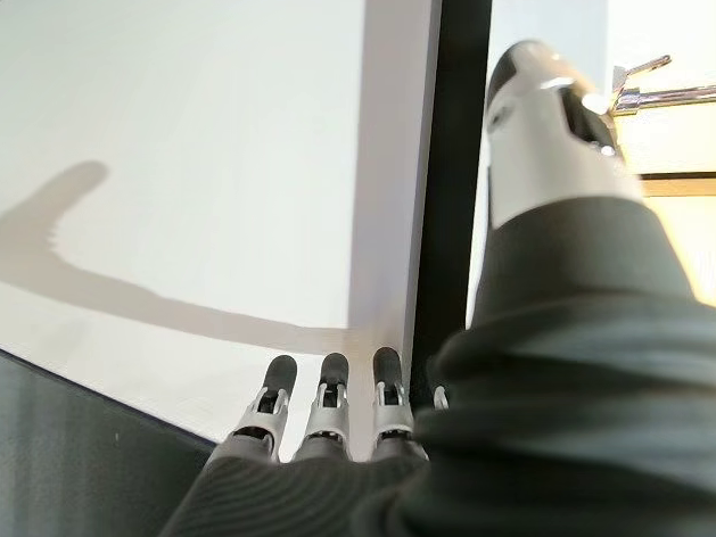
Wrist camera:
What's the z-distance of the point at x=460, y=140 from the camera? Depth: 15.7 cm.
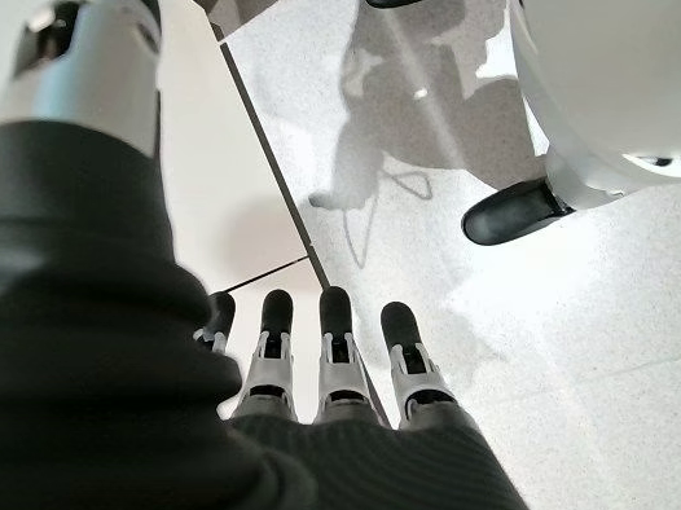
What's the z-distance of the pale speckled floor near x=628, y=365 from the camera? Depth: 61.5 cm.
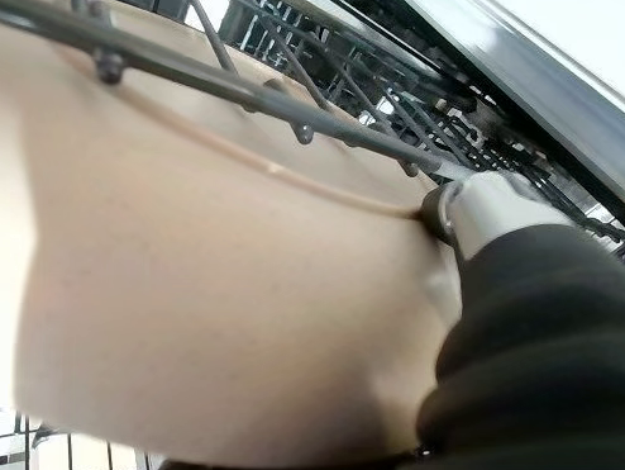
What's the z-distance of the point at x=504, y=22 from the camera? Depth: 19.1 cm.
